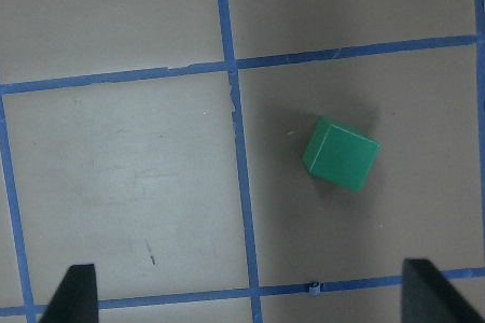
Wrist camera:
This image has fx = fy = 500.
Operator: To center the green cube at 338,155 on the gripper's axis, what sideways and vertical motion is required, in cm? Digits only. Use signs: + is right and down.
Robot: (10.4, 3.1)
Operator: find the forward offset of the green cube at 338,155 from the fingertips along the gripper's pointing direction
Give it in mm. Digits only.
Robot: 288
